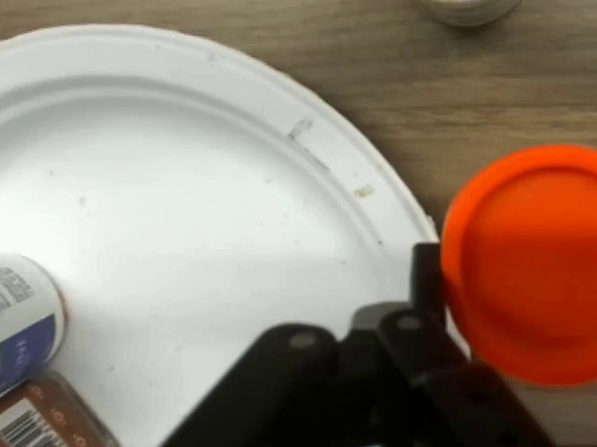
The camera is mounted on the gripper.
- Looking at this photo, is the white plate at (206, 198) farther from the camera than the orange lid at (559, 264)? (yes/no)
- Yes.
- What depth does the camera see the surface at (379, 345) at? Roughly is fine.
- 122 mm.
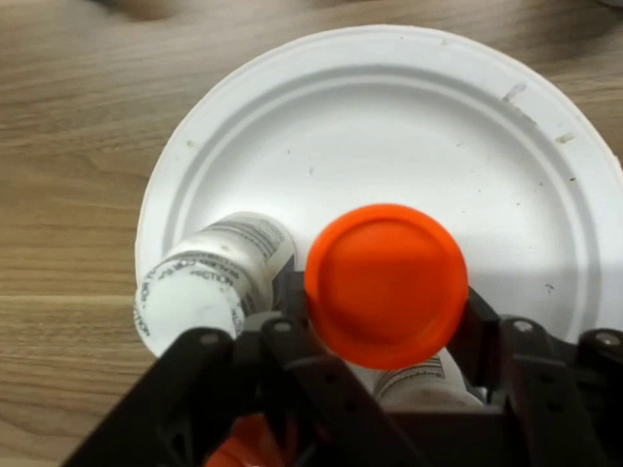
- Looking at this photo, is the lid at (385, 285) farther from the camera than the surface at (60, 237)? (yes/no)
- No.
- What depth does the camera see the surface at (249, 203) at? Roughly is fine.
- 231 mm.
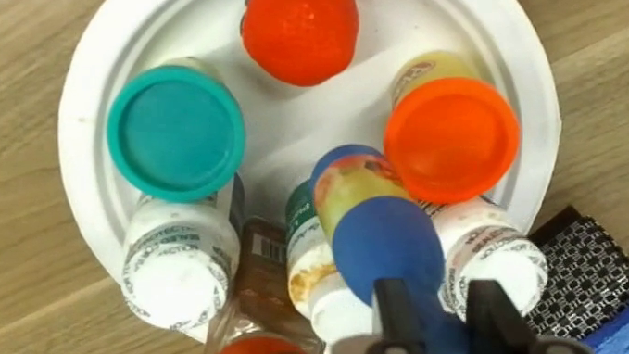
- Looking at this photo, is the orange-lidded yellow tub at (451, 139) farther from the camera than the bottle at (383, 238)? (yes/no)
- Yes.
- What depth does the camera see the red strawberry at (301, 24) at? Roughly is fine.
- 252 mm.
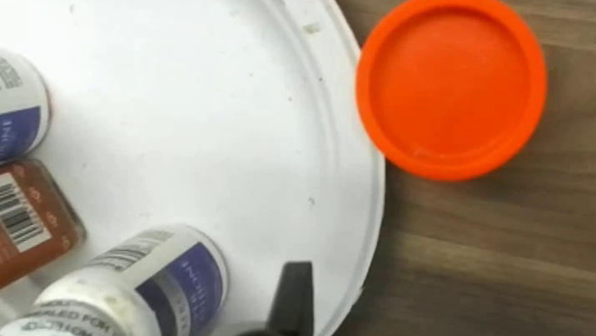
- Looking at this photo, is the surface at (312, 242) farther from the camera than the orange cup at (451, 84)? (yes/no)
- Yes.
- What depth does the camera see the surface at (489, 123) at? Roughly is fine.
- 166 mm.
